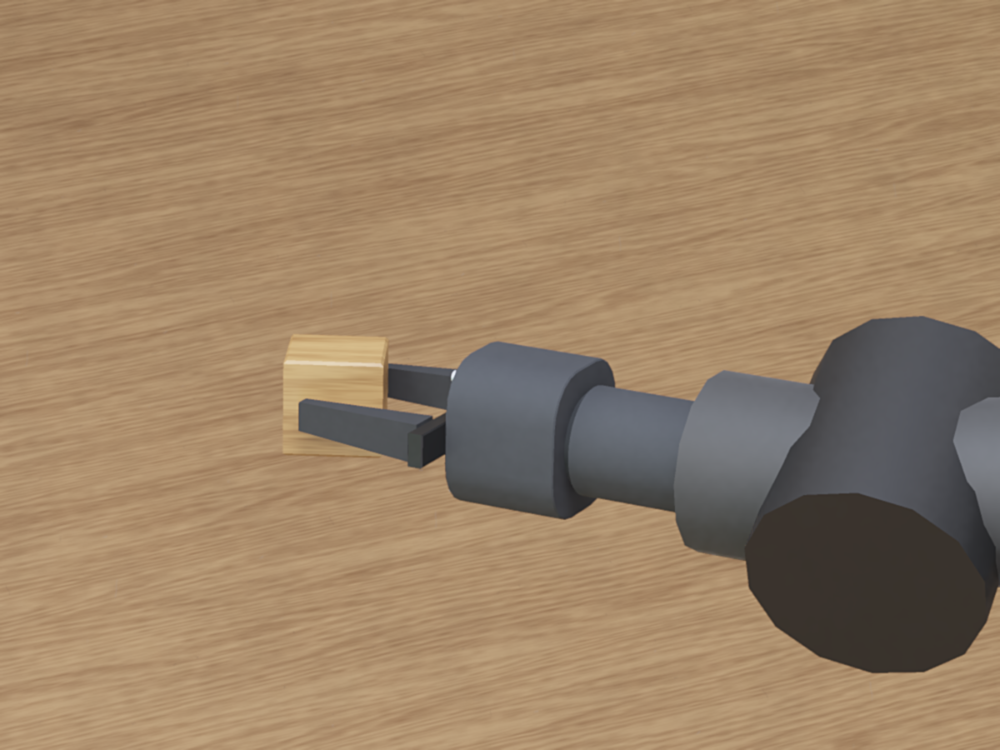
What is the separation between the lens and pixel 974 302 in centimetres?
290.8

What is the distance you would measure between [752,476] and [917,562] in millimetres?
69

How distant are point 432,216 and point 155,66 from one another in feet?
0.94

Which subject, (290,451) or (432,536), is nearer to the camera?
(290,451)

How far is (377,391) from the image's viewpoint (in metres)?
1.33

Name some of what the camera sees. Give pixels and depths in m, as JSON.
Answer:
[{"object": "cube", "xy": [332, 381], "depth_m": 1.333}]

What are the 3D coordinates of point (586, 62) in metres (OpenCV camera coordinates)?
(0.073, -0.263, 3.081)

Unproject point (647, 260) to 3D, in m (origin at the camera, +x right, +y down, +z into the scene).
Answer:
(0.118, -0.091, 2.912)

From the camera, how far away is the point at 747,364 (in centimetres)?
283.6

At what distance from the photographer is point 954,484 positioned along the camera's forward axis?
1215 millimetres

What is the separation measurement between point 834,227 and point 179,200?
0.53 metres

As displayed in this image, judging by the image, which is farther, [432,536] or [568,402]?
[432,536]

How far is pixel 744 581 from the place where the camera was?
105.24 inches

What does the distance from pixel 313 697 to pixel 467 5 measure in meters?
0.79

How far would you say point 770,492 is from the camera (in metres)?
1.24

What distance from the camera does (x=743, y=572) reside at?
105.47 inches

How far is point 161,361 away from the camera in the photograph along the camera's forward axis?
2.79 m

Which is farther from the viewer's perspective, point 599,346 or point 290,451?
point 599,346
